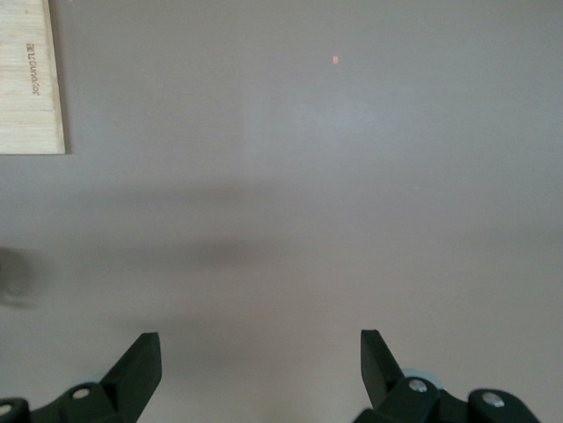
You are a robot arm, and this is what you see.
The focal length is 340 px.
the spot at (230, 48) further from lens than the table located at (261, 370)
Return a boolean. False
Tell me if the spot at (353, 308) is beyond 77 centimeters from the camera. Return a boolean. False
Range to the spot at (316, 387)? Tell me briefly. Approximately 58.7 centimeters.
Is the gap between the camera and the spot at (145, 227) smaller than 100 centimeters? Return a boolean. True
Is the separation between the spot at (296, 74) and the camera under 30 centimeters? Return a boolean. False
